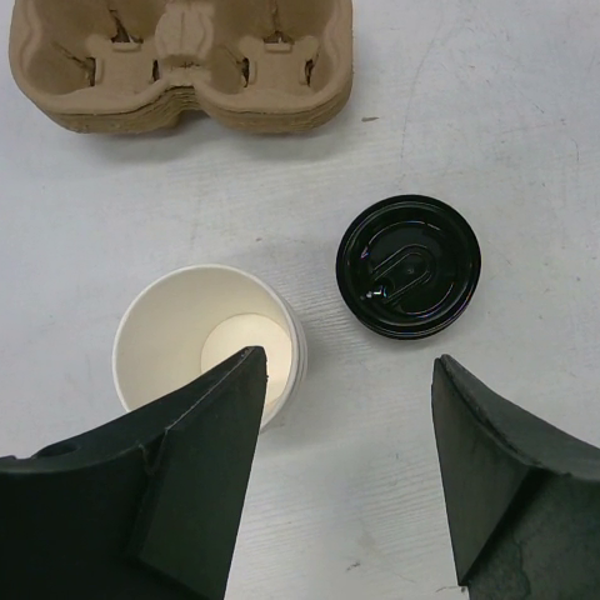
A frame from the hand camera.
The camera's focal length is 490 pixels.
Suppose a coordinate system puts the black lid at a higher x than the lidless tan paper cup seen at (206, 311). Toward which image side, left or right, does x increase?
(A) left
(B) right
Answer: B
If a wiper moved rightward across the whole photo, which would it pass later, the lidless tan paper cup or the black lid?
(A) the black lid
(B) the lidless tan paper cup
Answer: A
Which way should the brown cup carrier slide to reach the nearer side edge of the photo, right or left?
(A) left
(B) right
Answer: A
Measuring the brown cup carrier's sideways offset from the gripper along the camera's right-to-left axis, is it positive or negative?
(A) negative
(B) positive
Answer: B
